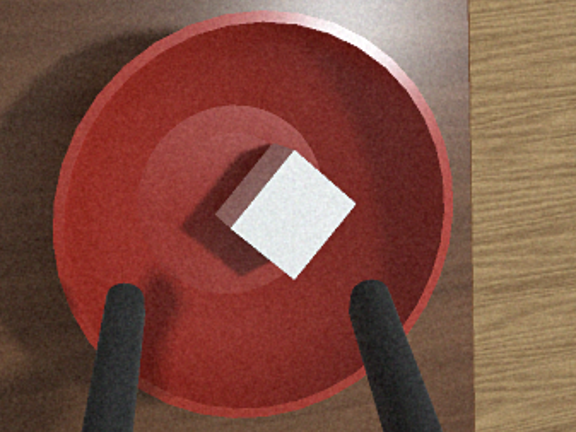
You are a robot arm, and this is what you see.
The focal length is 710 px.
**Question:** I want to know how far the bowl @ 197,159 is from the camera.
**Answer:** It's about 232mm away.

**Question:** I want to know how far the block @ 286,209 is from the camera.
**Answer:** It's about 221mm away.

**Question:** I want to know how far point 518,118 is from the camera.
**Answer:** It's about 1301mm away.

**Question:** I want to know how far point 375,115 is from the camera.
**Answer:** It's about 229mm away.

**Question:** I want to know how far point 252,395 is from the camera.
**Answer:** It's about 222mm away.

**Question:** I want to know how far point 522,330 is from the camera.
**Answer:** It's about 1396mm away.

